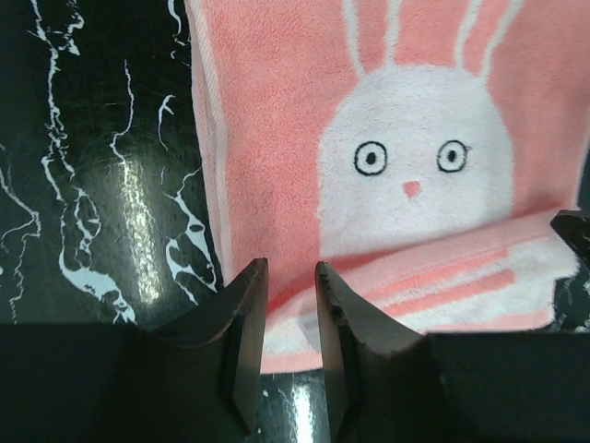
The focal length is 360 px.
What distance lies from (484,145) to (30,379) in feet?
0.784

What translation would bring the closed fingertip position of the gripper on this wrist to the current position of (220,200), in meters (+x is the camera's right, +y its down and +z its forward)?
(-0.037, -0.032, 0.036)

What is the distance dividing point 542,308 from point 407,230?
0.138m

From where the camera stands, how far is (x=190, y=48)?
17.9cm

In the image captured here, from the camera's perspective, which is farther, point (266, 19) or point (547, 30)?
point (547, 30)

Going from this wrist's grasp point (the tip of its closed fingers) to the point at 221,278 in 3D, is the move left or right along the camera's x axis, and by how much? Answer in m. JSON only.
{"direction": "left", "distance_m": 0.042}

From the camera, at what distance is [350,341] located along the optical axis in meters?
0.071

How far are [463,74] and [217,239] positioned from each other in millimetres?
167

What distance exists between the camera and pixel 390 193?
8.29 inches

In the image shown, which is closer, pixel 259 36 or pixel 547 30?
pixel 259 36

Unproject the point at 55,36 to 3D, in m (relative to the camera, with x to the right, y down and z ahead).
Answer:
(-0.113, -0.088, 0.166)

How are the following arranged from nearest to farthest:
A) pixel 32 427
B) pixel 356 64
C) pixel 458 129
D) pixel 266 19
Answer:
1. pixel 32 427
2. pixel 266 19
3. pixel 356 64
4. pixel 458 129

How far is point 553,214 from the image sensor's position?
237mm

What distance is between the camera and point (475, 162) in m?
0.218

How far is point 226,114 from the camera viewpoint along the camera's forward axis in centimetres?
16.8

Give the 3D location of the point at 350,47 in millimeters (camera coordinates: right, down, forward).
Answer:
(28, -91, 184)

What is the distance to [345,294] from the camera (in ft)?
0.339

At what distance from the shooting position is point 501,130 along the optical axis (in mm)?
216

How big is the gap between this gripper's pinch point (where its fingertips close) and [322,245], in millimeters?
63

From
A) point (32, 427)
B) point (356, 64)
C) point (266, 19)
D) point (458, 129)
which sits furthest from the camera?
point (458, 129)

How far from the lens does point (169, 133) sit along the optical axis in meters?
0.187

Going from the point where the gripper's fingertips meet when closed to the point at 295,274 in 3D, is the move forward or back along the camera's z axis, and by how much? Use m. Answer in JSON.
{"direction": "forward", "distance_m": 0.060}

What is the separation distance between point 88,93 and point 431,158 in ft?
0.614

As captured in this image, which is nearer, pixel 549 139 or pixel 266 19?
pixel 266 19

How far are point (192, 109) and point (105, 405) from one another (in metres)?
0.178

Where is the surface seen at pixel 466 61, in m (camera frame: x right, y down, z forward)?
(0.095, -0.092, 0.200)

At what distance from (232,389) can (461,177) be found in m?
0.196
